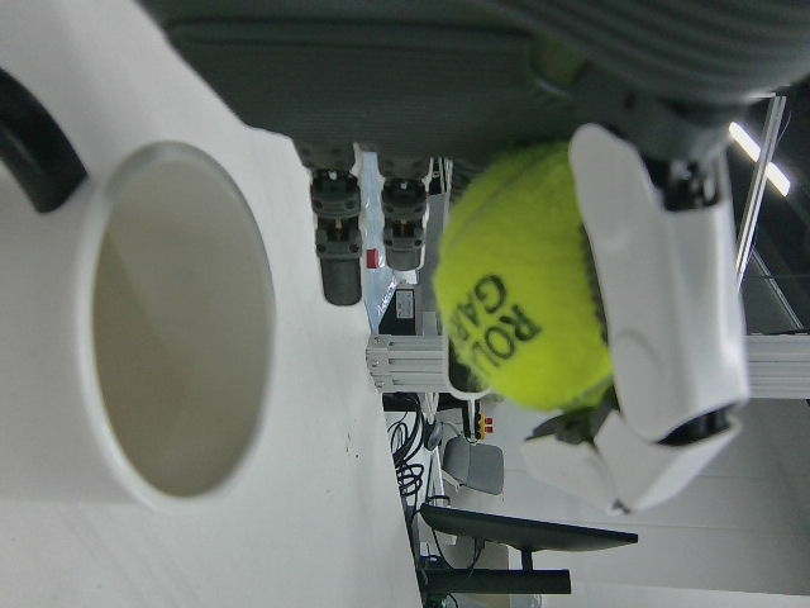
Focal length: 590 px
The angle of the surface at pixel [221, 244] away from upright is 7 deg.
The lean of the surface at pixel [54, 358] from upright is 3 deg.
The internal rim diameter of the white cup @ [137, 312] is 9.1 centimeters.
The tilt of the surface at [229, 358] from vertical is 6 deg.
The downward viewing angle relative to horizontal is 11 deg.
